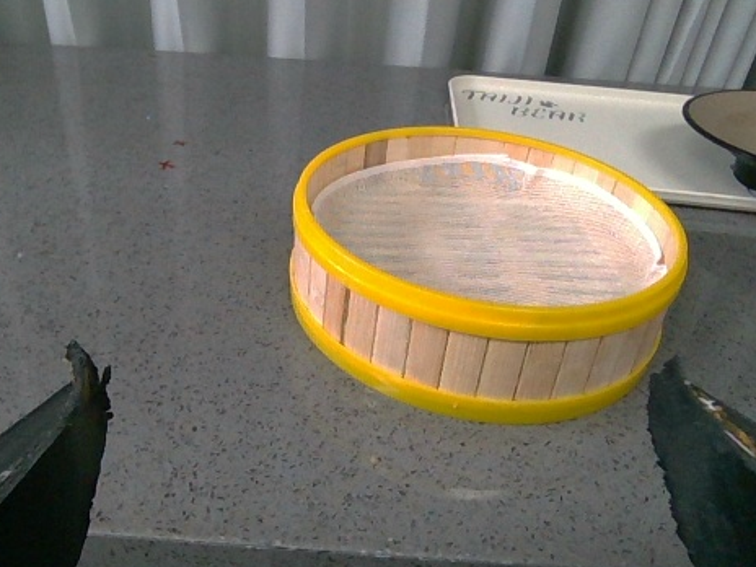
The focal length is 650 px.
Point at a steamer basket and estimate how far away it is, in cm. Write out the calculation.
Position in the image: (474, 359)
Edge pixels: (295, 233), (664, 315)
Apparent size = sqrt((664 - 295)^2 + (315 - 233)^2) = 378 px
Real size: about 18.5 cm
Depth = focal length * real size / apparent size = 650 * 18.5 / 378 = 31.8 cm
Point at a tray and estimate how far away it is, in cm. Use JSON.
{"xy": [634, 131], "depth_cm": 67.5}
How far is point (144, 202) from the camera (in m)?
0.48
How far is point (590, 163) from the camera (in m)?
0.43
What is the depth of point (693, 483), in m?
0.09
